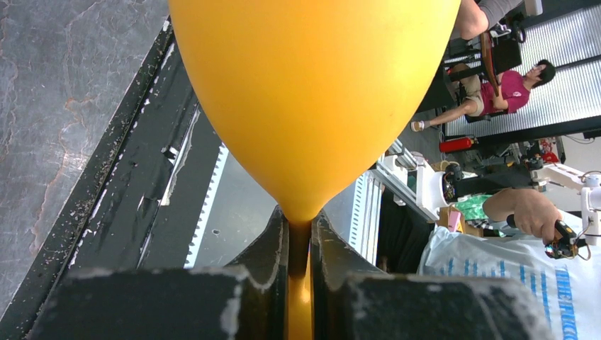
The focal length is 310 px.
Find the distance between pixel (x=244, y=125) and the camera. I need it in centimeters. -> The camera is 8.3 cm from pixel (x=244, y=125).
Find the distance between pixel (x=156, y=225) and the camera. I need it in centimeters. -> The camera is 35.4 cm from pixel (x=156, y=225).
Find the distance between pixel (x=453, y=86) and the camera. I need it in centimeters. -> The camera is 352.5 cm from pixel (x=453, y=86).
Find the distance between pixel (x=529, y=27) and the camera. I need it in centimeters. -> The camera is 372.1 cm from pixel (x=529, y=27).
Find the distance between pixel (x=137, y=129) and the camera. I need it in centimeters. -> The camera is 35.4 cm from pixel (x=137, y=129).
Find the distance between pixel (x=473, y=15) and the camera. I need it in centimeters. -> The camera is 115.1 cm from pixel (x=473, y=15).
